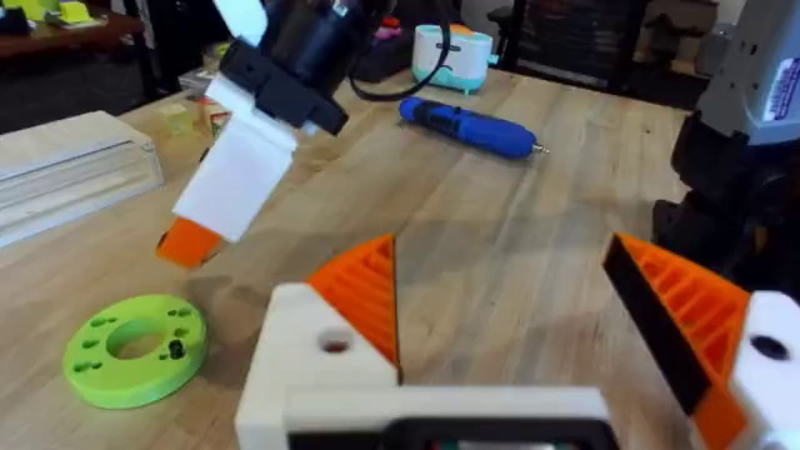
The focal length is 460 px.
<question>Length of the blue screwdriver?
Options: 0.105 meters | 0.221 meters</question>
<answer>0.221 meters</answer>
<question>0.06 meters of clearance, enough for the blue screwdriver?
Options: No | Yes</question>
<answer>Yes</answer>
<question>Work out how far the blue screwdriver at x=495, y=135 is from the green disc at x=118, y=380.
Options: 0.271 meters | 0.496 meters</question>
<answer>0.496 meters</answer>
